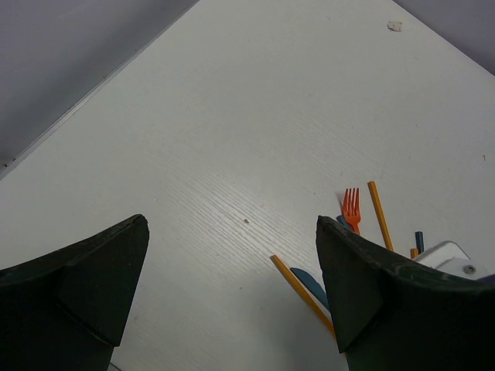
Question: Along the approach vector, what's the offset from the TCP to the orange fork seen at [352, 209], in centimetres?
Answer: ~16 cm.

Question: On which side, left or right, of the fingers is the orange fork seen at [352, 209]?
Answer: Right.

